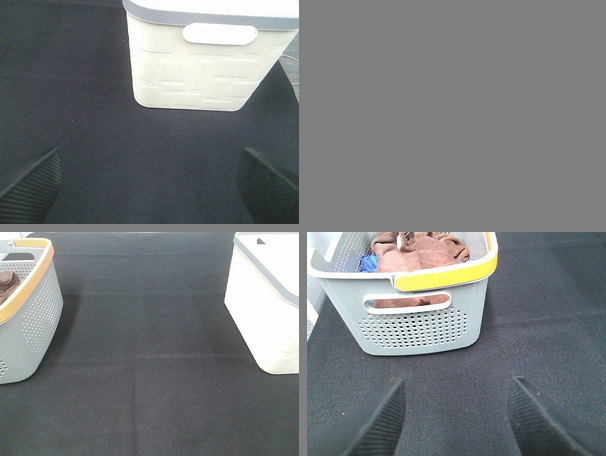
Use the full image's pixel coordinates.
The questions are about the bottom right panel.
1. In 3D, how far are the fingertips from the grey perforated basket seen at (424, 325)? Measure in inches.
10.1
